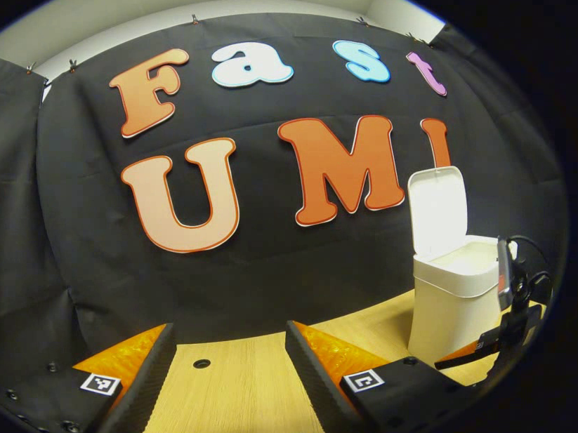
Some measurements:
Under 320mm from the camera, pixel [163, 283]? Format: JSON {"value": false}
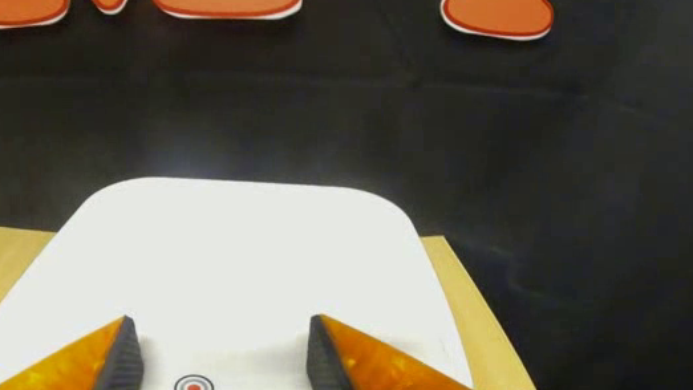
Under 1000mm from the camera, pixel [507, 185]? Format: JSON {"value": true}
